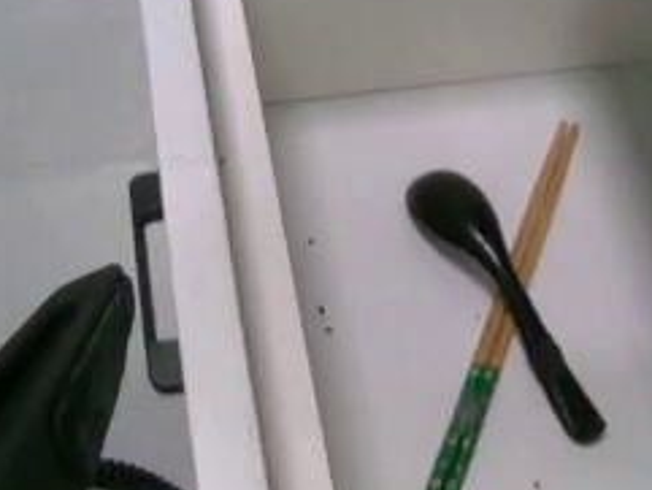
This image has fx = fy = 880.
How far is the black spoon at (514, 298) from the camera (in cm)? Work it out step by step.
Actual size: about 15.5 cm
Edges: (424, 173), (605, 424)
Apparent size = sqrt((605 - 424)^2 + (424 - 173)^2) = 309 px
Distance from the camera = focal length * actual size / apparent size = 880 * 15.5 / 309 = 44.1 cm
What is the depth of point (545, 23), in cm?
46.7
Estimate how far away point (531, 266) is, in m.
0.440
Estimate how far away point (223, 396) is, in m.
0.229
